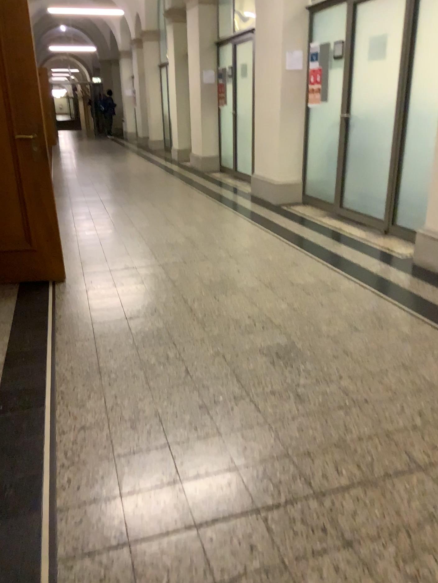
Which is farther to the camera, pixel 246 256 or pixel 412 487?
pixel 246 256

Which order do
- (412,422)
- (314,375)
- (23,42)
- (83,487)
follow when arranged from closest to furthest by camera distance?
(83,487) < (412,422) < (314,375) < (23,42)

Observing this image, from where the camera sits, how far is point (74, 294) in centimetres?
338

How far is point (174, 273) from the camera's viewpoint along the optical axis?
3775 millimetres

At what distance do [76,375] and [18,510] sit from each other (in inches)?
33.1

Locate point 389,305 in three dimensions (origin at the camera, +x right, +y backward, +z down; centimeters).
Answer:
(107, -312, 9)

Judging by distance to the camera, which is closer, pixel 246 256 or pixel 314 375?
pixel 314 375

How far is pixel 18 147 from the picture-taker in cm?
326

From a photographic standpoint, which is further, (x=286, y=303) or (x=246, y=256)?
(x=246, y=256)

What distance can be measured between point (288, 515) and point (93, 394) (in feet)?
3.44

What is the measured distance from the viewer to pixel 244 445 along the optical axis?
186cm

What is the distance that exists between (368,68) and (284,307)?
308 cm

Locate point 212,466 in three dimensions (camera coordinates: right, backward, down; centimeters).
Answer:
(-2, -175, 62)

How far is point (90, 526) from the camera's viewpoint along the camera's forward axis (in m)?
1.51

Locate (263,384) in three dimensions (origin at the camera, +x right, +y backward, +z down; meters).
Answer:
(0.20, -2.27, 0.43)

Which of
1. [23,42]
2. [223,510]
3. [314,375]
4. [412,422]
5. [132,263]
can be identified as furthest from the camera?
[132,263]

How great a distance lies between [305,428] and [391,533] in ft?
1.76

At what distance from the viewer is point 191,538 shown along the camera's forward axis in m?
1.46

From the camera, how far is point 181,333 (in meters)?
2.78

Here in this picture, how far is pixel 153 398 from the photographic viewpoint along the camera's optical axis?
216 cm

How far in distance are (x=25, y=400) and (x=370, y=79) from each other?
4.40m

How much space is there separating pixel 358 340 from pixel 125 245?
99.2 inches

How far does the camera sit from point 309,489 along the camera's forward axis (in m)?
1.64
